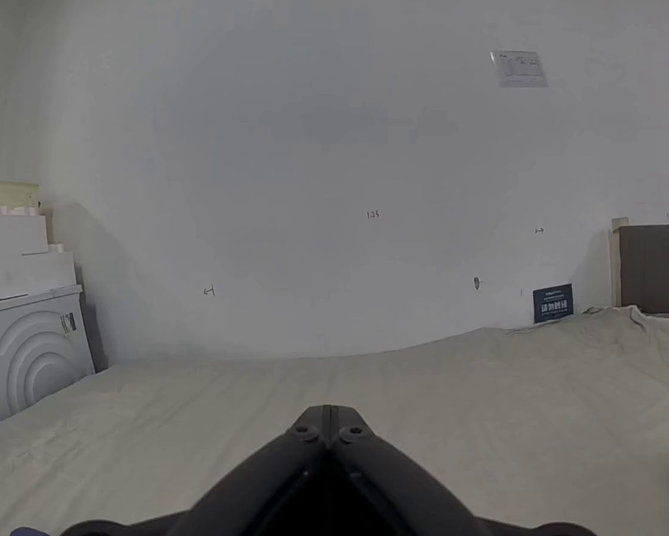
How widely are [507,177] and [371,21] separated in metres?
0.793

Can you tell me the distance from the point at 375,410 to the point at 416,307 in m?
0.541

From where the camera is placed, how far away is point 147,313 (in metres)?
1.283

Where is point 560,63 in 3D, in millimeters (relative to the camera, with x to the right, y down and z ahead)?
(928, -827, 1024)

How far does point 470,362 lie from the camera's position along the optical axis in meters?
0.864

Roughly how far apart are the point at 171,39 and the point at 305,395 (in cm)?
152.5

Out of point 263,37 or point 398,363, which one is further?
point 263,37

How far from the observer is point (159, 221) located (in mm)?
1245

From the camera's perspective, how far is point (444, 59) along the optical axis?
1081mm

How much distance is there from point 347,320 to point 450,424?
643 mm

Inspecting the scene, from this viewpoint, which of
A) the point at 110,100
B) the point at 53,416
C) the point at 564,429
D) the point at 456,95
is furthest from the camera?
the point at 110,100

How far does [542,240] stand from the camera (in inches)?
43.33

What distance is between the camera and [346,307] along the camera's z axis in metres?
1.191

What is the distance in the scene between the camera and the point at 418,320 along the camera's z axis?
3.830 feet

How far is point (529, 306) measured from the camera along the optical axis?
44.20 inches

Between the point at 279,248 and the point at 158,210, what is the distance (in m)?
0.538

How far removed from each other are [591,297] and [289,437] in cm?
143.3

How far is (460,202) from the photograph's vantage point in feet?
3.688

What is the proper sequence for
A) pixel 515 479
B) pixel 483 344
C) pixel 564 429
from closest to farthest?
pixel 515 479 < pixel 564 429 < pixel 483 344

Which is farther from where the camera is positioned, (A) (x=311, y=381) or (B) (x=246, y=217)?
(B) (x=246, y=217)

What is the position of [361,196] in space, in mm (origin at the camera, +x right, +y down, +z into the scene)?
(95, -246, 1158)

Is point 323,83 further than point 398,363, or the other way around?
point 323,83

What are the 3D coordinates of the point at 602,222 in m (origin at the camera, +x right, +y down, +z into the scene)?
(1.056, -0.175, 1.064)
